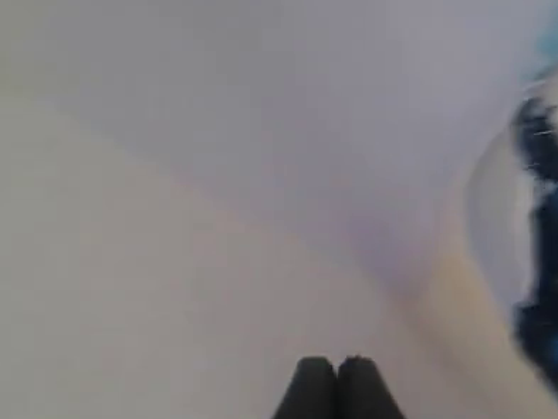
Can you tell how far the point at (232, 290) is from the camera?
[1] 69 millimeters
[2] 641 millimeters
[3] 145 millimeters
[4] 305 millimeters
4
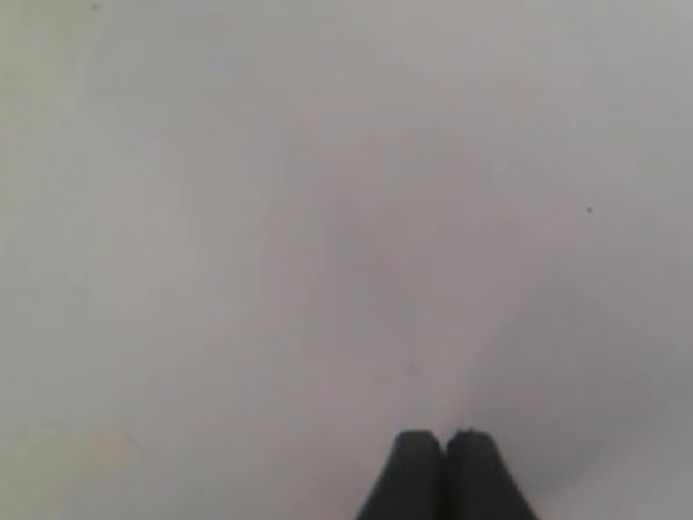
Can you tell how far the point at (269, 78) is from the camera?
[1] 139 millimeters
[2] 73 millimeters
1
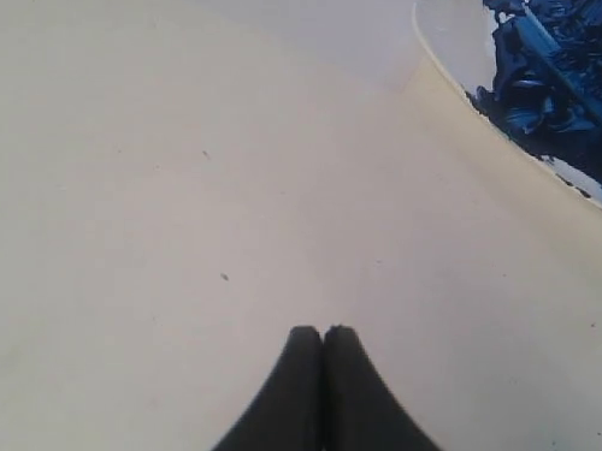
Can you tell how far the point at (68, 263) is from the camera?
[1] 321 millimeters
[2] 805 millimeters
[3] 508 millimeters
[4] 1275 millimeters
1
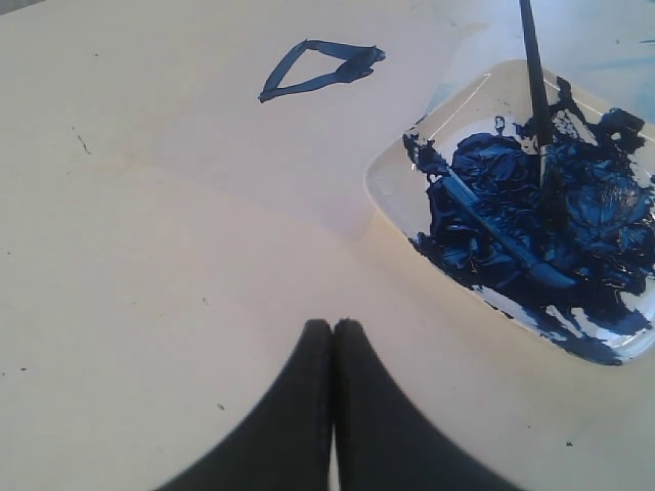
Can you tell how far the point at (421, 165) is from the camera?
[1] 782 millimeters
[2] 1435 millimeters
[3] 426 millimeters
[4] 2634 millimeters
3
